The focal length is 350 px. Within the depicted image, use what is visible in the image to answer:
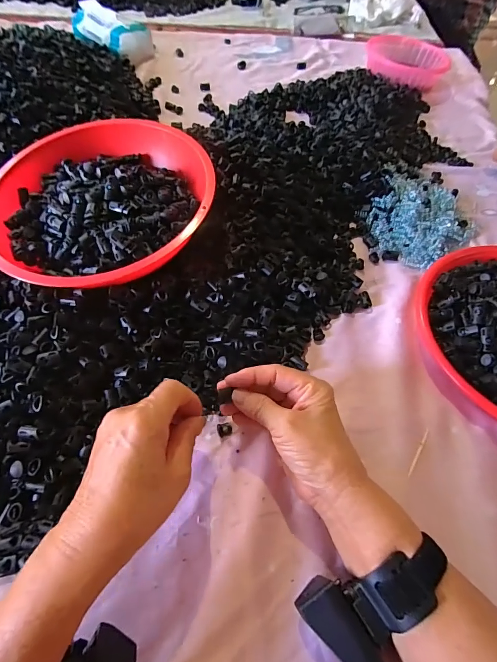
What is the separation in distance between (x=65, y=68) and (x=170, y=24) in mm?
478

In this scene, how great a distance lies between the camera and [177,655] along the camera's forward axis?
10.05 inches

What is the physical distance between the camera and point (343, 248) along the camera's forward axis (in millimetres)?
472

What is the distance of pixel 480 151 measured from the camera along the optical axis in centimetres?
62.6

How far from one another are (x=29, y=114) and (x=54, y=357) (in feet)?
1.16

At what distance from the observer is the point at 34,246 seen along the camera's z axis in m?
0.39

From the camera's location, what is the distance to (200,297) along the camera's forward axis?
0.38m

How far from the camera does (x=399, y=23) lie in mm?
939

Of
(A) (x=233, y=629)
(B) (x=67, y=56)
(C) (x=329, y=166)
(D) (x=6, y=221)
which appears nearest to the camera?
(A) (x=233, y=629)

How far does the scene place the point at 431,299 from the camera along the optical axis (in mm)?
432

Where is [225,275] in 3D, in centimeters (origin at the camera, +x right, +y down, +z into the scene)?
(-2.5, -6.1, 38.6)

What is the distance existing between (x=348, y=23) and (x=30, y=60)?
30.87 inches

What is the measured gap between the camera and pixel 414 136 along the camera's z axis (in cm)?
62.3

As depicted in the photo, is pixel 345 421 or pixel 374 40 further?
pixel 374 40

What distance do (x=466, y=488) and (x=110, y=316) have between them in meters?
0.37

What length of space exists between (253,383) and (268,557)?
141 mm

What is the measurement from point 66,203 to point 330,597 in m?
0.44

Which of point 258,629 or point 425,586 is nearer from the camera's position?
point 425,586

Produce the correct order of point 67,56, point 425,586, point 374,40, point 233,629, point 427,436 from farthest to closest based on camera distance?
point 374,40 → point 67,56 → point 427,436 → point 233,629 → point 425,586

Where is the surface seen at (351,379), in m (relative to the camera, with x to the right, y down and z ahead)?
(0.110, 0.051, 0.378)

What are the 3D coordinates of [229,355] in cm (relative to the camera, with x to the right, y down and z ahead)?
(-2.0, 2.5, 36.9)

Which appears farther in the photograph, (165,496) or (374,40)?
(374,40)

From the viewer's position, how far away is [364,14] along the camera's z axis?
36.29 inches
